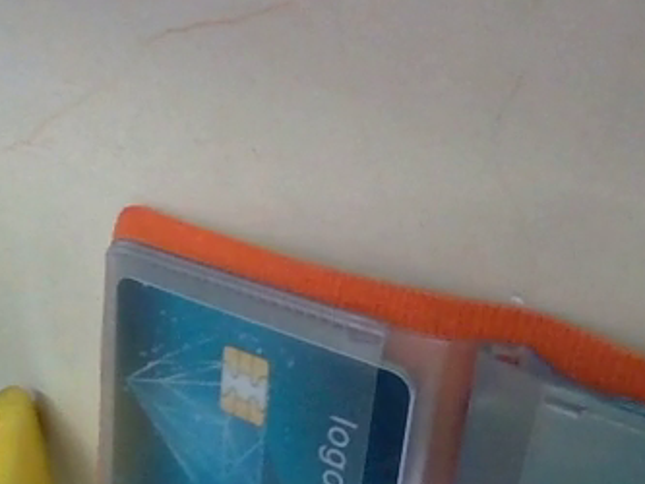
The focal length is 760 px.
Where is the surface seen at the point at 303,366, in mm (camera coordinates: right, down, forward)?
(-3, 19, 115)

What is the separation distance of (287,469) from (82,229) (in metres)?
0.06

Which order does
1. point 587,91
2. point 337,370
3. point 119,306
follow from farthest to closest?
1. point 119,306
2. point 337,370
3. point 587,91

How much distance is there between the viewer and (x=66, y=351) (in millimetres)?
153

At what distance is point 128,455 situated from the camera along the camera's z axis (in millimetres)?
145

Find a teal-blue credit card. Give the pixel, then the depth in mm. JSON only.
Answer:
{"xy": [233, 407], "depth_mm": 126}

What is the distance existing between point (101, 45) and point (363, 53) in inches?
2.01

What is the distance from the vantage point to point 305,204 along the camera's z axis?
4.57 inches

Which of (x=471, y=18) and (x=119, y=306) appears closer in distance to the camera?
(x=471, y=18)

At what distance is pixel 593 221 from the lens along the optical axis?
0.09m

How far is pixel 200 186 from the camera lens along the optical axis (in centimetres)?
12.6

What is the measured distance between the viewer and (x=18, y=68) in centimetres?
14.5

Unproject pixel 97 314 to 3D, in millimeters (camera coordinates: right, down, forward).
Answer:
(-42, 14, 146)

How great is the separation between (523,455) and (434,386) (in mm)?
15

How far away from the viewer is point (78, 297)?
0.15 meters

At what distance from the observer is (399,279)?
110 millimetres

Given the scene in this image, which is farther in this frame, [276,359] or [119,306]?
[119,306]

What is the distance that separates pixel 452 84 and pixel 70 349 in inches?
3.73
